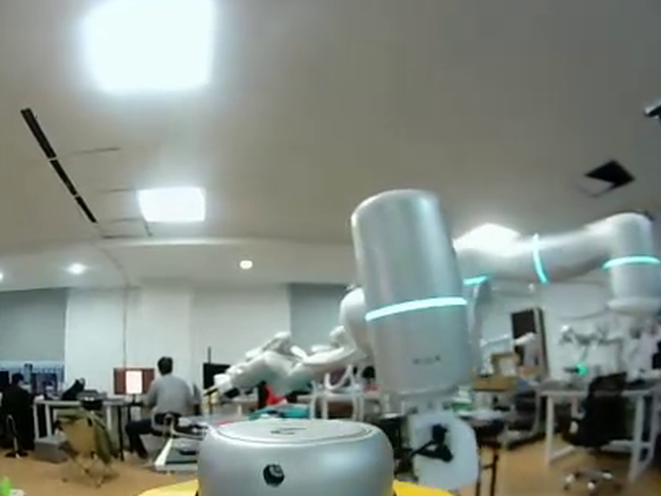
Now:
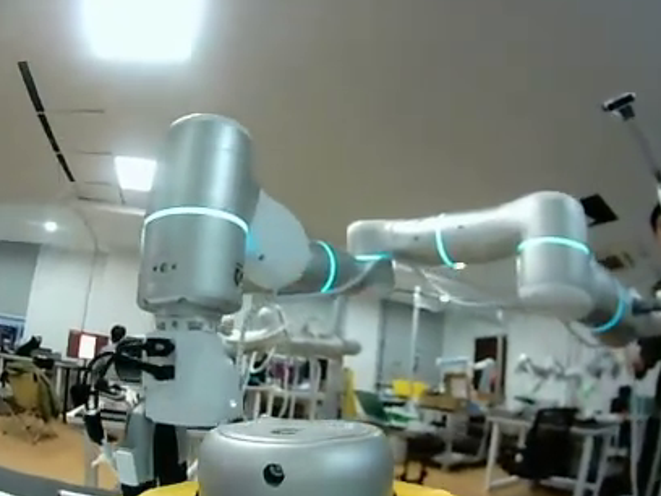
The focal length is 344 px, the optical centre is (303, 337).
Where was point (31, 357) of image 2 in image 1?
[78, 400]
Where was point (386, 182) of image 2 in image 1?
[412, 177]
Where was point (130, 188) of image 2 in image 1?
[156, 220]
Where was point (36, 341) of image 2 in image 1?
[80, 383]
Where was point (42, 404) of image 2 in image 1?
[100, 447]
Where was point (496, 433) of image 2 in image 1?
[551, 406]
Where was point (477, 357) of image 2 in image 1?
[516, 332]
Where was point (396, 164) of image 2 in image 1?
[421, 159]
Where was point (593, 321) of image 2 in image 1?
[660, 313]
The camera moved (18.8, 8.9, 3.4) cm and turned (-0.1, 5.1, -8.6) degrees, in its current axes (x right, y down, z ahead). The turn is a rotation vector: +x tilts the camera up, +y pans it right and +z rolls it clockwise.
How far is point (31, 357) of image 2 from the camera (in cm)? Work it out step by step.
Match in image 1: (78, 400)
Lens distortion: too large to triangulate
Depth by eye ≈ 346.8 cm
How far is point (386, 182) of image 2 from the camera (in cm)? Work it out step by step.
Match in image 1: (412, 177)
Lens distortion: too large to triangulate
Depth by eye ≈ 263.6 cm
